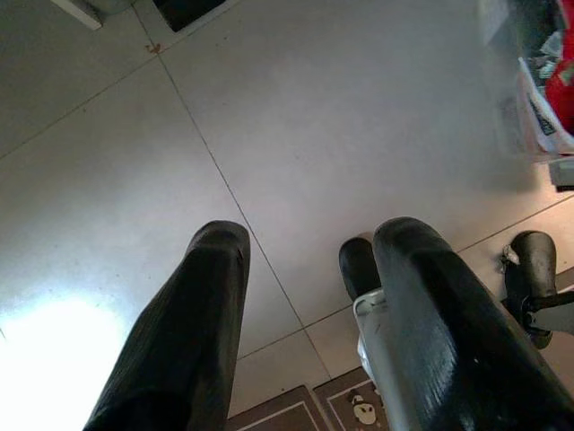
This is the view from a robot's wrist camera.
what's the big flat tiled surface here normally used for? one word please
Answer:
walking
Report the depth value at the pale tiled floor seen at (x=295, y=118). In m, please.
Answer:
approx. 0.655 meters
Depth of pixel (x=102, y=329) from the viewer? In m, please.
Answer:
approx. 0.735 meters
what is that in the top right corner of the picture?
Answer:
it looks like a clear plastic container with some red and white stuff inside.
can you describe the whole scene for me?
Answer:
the camera is looking down at a pale tiled floor, with two dark gripper fingers reaching in from the bottom. there's a clear container with red and white things in it at the upper right, and a bright patch of light at the lower left. some darker brown patterned tiles or matting show along the bottom edge.
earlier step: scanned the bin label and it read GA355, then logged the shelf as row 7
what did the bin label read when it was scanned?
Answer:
the bin label read GA355.
In this picture, how far from the camera is pixel (x=127, y=214)? In m, please.
Answer:
approx. 0.710 meters
For this photo, is pixel (x=61, y=347) or pixel (x=324, y=83) closer to the camera?
Answer:
pixel (x=324, y=83)
